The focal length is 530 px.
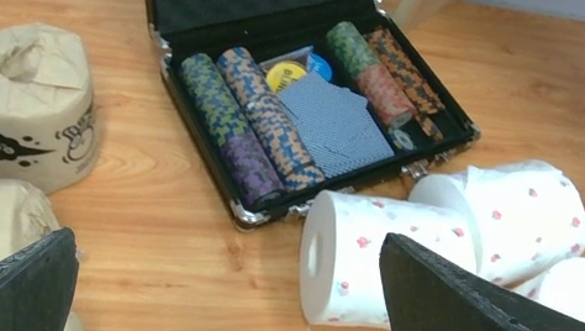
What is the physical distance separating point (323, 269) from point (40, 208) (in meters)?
0.223

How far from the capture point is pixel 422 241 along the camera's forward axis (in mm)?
431

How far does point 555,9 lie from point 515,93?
0.215m

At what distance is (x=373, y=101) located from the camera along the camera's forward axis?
0.602 meters

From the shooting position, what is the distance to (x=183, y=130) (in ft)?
1.802

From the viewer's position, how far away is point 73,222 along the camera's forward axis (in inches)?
18.21

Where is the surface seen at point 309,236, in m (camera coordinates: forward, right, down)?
(0.481, 0.014, 0.064)

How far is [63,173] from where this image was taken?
0.453 metres

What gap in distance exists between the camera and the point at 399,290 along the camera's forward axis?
0.446 ft

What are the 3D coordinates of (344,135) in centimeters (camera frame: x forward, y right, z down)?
(57.0, 5.3, -3.1)

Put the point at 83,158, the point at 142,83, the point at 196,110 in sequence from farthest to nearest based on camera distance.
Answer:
the point at 142,83 → the point at 196,110 → the point at 83,158

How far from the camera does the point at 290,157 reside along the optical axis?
0.512 meters

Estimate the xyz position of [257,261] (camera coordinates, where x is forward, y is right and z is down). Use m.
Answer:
(0.494, -0.034, 0.089)

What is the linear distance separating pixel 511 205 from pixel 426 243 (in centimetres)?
9.5

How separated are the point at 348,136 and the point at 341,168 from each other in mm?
43

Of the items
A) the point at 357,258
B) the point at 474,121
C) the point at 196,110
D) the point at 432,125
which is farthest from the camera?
the point at 474,121

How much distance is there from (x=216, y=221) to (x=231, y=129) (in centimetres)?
9.0

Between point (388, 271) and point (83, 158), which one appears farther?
point (83, 158)

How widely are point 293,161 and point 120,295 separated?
19.9 cm

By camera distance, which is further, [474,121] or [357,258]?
[474,121]

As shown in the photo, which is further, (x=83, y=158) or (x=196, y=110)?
(x=196, y=110)

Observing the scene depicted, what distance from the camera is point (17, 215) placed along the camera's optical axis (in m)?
0.356

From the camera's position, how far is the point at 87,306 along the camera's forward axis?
42.7 cm
